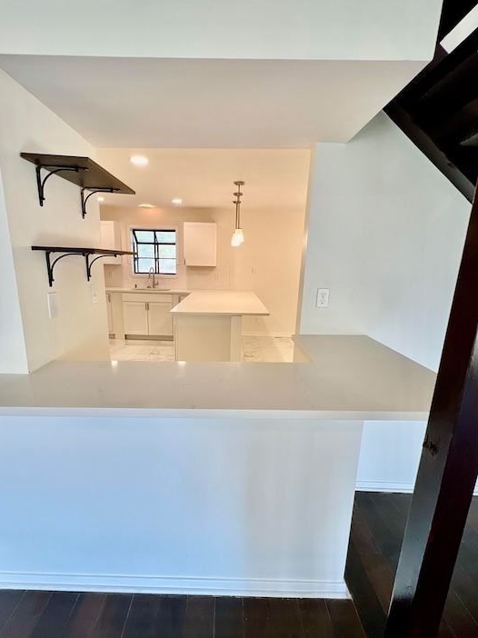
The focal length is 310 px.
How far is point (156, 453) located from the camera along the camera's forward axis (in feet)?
4.07

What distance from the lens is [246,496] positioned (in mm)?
1290

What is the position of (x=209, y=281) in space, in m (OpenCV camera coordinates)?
(-0.60, -0.70, 6.18)

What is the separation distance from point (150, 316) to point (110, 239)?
1507mm

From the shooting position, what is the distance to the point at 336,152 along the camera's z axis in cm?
182

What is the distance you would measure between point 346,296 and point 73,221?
1602 millimetres

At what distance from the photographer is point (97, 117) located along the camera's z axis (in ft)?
4.71

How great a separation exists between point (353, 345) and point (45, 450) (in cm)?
160

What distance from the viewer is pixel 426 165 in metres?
1.86

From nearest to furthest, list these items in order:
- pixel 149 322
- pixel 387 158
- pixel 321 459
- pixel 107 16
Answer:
pixel 107 16 → pixel 321 459 → pixel 387 158 → pixel 149 322

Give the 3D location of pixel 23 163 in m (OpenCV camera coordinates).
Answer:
(-0.86, -0.61, 1.25)

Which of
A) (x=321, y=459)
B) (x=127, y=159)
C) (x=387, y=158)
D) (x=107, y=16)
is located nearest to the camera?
(x=107, y=16)

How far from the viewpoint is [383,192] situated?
1883mm

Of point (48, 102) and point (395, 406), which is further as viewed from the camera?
point (48, 102)

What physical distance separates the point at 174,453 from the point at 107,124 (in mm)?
1518

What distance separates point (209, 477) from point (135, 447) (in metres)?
0.33

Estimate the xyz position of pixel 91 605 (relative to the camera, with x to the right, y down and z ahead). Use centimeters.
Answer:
(-65, 127, 126)

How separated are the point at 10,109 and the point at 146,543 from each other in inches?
71.7

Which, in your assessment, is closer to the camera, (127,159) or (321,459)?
(321,459)

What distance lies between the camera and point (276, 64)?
3.45 feet

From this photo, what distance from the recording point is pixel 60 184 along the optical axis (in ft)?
5.05

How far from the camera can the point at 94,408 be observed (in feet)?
3.26
